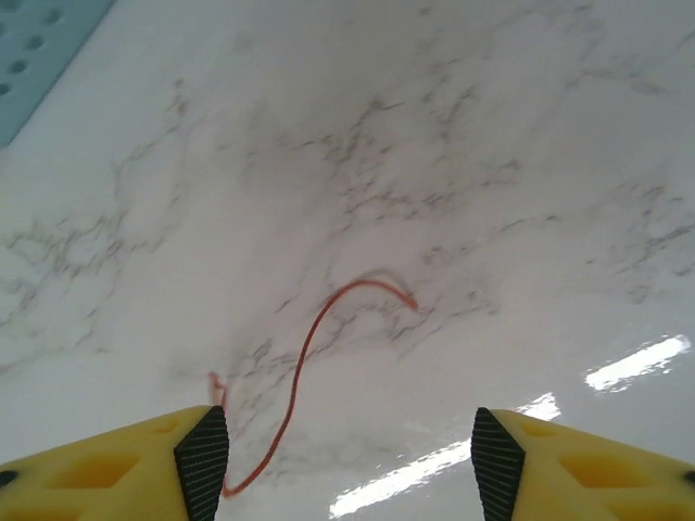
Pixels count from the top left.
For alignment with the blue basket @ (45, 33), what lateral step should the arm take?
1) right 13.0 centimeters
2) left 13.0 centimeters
2
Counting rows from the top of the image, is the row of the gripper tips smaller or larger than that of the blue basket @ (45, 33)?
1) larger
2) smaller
1
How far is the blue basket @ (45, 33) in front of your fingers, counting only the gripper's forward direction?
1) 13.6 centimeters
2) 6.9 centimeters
1
